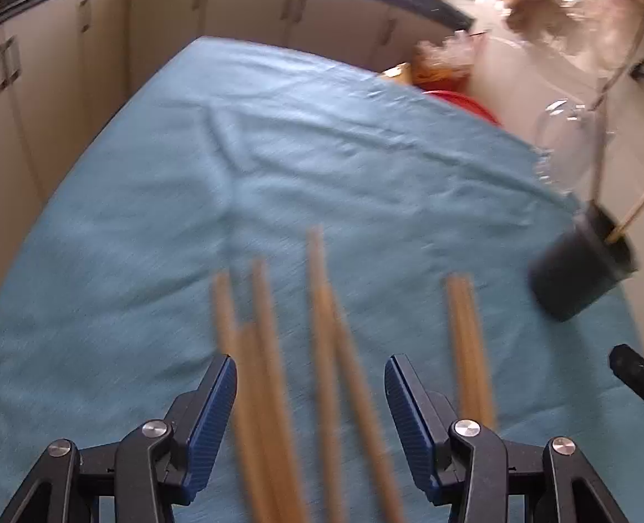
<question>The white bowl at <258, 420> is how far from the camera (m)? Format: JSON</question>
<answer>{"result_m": null}</answer>
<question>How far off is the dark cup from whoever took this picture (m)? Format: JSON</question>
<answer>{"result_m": 0.241}</answer>
